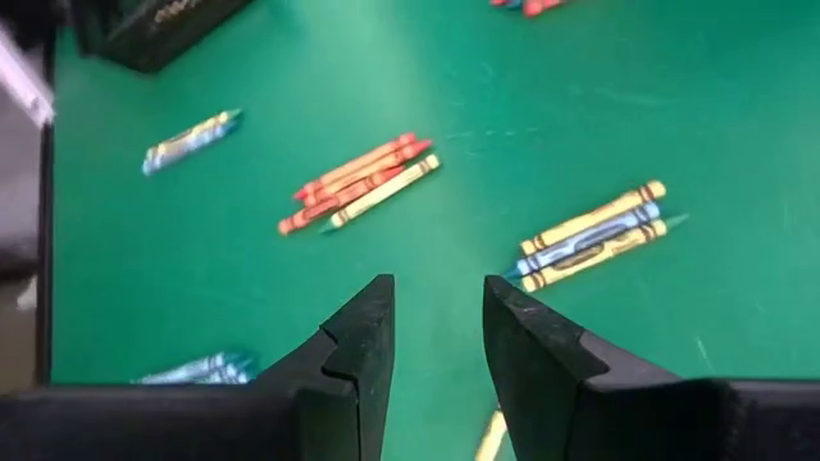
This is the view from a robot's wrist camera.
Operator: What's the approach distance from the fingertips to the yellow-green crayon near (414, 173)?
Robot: 16.3 centimetres
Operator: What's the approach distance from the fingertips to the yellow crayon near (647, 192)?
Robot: 11.7 centimetres
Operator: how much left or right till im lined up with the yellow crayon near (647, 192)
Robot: Right: 11.7 centimetres
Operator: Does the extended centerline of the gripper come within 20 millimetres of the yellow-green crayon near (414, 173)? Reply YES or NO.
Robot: YES
